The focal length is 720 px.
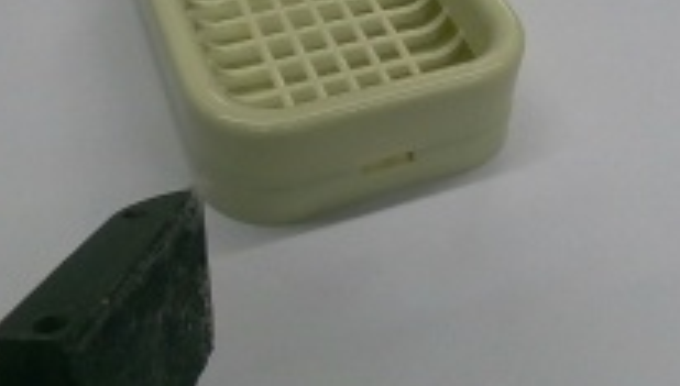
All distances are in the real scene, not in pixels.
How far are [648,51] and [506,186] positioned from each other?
0.076 meters

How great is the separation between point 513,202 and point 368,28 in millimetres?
63

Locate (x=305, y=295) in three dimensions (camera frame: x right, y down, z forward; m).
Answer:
(-0.008, 0.024, 0.166)

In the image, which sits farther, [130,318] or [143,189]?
[143,189]

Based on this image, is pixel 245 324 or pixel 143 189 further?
pixel 143 189

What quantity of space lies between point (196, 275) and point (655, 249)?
127mm

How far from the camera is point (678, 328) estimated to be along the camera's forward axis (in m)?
0.162

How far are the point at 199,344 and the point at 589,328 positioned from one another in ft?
0.331

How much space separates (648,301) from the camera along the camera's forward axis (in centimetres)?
16.7

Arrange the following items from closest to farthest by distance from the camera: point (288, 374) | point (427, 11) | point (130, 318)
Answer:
point (130, 318) → point (288, 374) → point (427, 11)

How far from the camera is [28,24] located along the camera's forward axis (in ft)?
0.717

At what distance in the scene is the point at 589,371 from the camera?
0.156m

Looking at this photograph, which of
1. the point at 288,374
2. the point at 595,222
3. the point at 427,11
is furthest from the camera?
the point at 427,11

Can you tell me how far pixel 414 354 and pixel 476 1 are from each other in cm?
9.1

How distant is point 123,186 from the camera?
0.184m

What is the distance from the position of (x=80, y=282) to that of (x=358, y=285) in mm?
97

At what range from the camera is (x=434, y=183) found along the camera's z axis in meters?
0.186

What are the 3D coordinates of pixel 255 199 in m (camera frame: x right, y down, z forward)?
(-0.019, 0.002, 0.171)

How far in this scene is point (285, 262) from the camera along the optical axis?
17.2cm

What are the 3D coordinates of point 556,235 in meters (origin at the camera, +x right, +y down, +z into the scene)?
(0.055, 0.011, 0.177)

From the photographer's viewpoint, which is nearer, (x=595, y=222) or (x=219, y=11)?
(x=595, y=222)

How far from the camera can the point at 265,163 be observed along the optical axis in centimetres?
16.1

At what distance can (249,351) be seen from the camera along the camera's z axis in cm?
15.8
